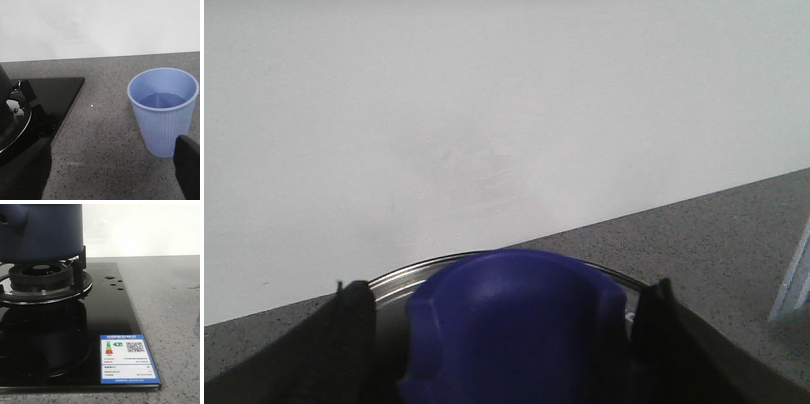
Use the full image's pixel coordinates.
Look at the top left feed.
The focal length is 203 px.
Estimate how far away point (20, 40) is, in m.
0.577
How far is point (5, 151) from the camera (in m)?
0.344
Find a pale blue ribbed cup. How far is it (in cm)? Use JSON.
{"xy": [163, 110], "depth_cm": 21.3}
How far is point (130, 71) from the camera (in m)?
0.480
